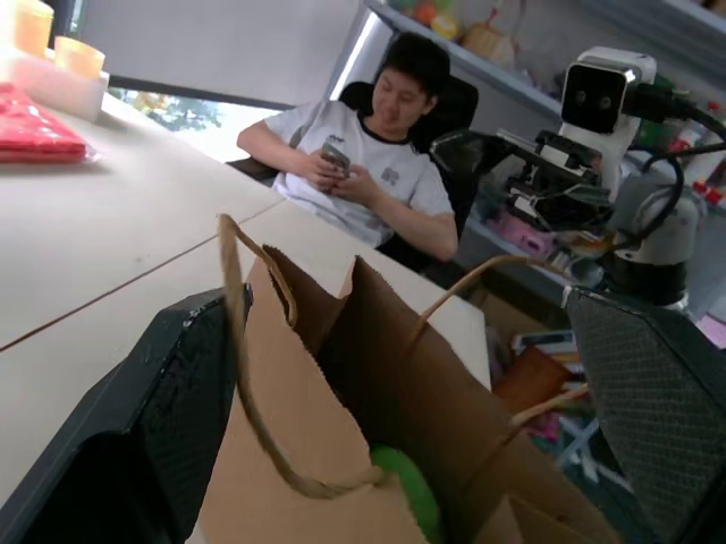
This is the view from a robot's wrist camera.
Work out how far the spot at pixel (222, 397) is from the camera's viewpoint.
8.4 cm
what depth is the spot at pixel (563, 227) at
30.4 cm
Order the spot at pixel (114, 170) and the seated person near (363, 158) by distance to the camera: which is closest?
The spot at pixel (114, 170)
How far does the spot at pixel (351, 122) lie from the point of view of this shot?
129.4 cm
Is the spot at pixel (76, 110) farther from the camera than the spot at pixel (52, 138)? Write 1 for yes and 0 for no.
1
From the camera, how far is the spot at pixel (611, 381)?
8.4 cm
